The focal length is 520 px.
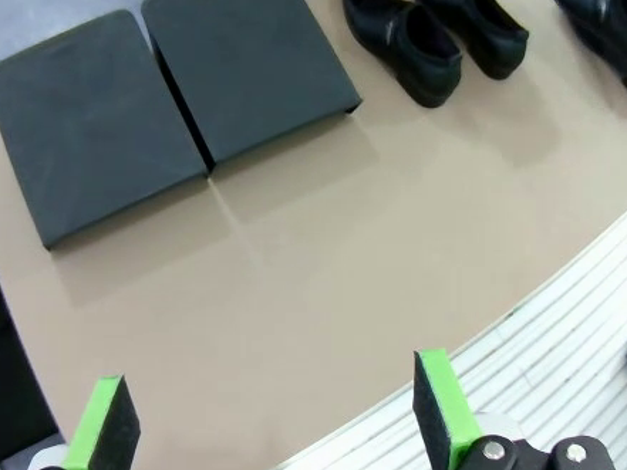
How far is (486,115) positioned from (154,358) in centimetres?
59.2

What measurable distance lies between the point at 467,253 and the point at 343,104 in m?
0.254

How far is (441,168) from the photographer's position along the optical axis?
711 mm

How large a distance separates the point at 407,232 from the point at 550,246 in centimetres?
22.2

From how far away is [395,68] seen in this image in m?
0.726

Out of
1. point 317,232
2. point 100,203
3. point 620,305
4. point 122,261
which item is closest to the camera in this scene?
point 100,203

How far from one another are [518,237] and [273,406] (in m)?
0.402

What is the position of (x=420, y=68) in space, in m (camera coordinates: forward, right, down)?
(0.689, 0.152, -0.231)

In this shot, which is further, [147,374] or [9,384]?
[9,384]

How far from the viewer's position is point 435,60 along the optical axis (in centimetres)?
67.6

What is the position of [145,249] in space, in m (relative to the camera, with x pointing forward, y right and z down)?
(0.611, -0.205, 0.018)

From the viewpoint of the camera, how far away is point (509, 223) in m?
0.695

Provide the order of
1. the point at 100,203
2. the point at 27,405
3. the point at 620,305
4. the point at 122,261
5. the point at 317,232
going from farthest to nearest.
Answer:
the point at 27,405, the point at 620,305, the point at 317,232, the point at 122,261, the point at 100,203

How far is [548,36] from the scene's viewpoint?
855 millimetres

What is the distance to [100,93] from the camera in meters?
0.573

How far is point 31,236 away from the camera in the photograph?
594mm

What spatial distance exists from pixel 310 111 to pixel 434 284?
0.269m

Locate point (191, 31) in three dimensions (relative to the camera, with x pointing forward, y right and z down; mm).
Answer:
(615, -153, -262)

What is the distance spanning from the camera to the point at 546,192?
2.374 feet

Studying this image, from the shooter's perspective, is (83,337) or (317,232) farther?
(317,232)

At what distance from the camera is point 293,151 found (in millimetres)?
688

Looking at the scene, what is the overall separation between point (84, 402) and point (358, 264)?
37.2 centimetres
